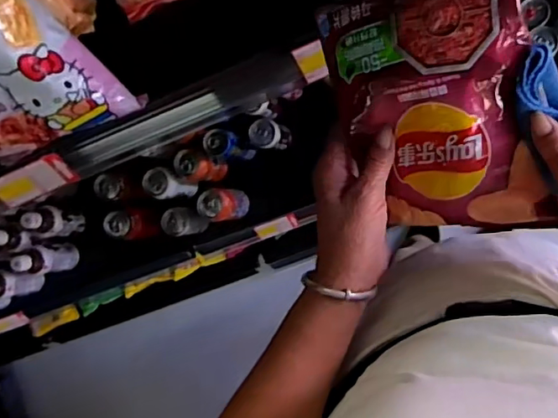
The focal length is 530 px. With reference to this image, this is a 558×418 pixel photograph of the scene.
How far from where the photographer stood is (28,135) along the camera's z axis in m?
0.56

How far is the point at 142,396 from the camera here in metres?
1.80

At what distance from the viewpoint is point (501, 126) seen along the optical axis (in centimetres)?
36.1

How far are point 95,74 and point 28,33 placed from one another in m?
0.06

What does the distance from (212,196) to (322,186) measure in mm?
648

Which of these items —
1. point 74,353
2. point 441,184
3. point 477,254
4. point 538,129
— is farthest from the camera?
point 74,353

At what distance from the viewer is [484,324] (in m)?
0.36

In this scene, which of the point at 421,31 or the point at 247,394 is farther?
the point at 247,394

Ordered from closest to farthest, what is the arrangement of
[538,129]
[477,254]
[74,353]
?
[538,129], [477,254], [74,353]

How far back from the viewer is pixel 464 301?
416 mm

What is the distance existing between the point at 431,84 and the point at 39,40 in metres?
0.34

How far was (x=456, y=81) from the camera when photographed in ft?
1.17

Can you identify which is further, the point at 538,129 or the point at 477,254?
the point at 477,254

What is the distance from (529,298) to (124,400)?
5.314 feet

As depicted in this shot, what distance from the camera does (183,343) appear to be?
1753mm

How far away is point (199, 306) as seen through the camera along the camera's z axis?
1.70 metres

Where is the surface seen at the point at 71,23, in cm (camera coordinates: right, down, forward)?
(-19.3, -18.1, 56.1)

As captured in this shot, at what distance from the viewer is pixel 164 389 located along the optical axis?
1802 mm

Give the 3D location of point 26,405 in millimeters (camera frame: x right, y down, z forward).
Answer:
(-695, 561, 1737)

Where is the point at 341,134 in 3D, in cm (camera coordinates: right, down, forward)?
(5.1, -6.0, 42.4)

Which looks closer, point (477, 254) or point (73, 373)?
point (477, 254)

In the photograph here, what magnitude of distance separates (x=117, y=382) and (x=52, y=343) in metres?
0.23

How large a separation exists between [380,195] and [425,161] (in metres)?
0.04
